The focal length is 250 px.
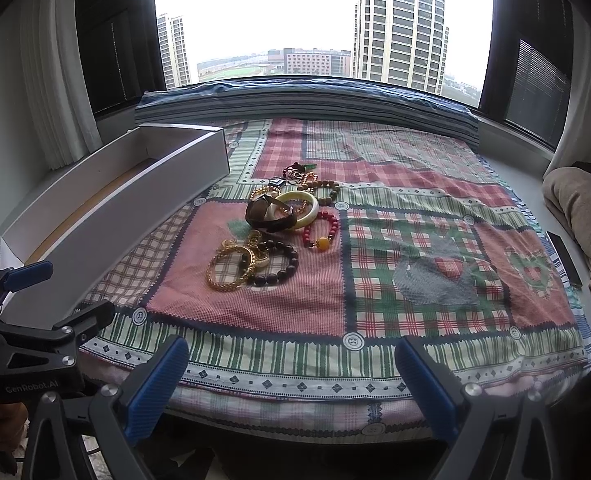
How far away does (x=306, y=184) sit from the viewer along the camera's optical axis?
1.425 ft

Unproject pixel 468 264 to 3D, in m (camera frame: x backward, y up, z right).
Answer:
(-0.311, -0.030, 0.259)

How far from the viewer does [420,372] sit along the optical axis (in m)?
0.08

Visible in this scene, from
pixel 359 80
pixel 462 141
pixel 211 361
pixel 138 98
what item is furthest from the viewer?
pixel 138 98

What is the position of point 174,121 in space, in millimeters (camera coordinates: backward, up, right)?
(-736, 421, -414)

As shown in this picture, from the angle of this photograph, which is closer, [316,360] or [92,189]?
[316,360]

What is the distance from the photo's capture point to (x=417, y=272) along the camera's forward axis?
310 mm

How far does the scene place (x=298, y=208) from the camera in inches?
15.87

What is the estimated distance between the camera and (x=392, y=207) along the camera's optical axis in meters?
0.41

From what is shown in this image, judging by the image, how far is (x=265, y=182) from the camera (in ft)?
1.53

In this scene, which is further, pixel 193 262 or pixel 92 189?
pixel 92 189

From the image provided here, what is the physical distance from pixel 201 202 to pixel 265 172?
14.2cm

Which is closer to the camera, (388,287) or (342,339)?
(342,339)

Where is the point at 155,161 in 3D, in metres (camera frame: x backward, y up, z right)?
(-0.563, 0.211, -0.361)

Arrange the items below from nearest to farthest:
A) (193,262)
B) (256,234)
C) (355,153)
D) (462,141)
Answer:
1. (193,262)
2. (256,234)
3. (355,153)
4. (462,141)

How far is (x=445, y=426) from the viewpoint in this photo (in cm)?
5.4

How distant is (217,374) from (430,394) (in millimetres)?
210

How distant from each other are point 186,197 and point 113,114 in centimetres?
79.7

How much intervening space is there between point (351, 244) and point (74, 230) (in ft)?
1.25

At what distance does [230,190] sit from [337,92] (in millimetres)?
484

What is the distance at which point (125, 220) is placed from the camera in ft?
1.04

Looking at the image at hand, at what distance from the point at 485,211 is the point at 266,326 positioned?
47.5 centimetres

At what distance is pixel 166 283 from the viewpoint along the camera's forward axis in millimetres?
296
